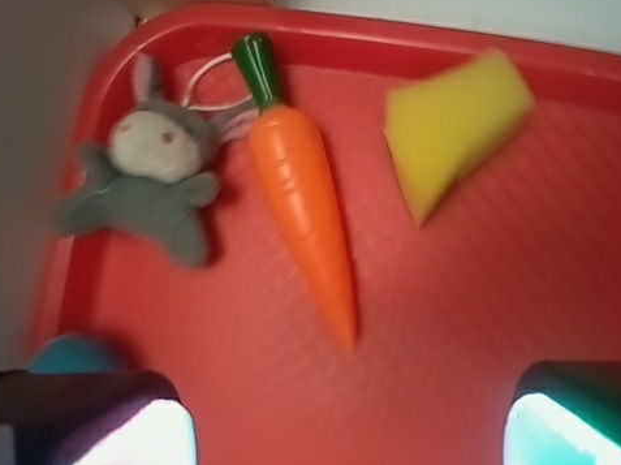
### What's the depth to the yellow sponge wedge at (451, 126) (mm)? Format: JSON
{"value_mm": 149}

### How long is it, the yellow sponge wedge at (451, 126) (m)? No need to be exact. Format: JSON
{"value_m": 0.06}

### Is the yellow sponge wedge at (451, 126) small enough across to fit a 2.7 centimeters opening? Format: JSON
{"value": false}

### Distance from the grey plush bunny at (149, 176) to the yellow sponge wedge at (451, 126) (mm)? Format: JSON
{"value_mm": 114}

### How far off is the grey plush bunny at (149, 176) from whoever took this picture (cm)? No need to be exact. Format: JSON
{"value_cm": 16}

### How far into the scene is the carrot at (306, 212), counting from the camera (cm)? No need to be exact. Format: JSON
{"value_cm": 16}

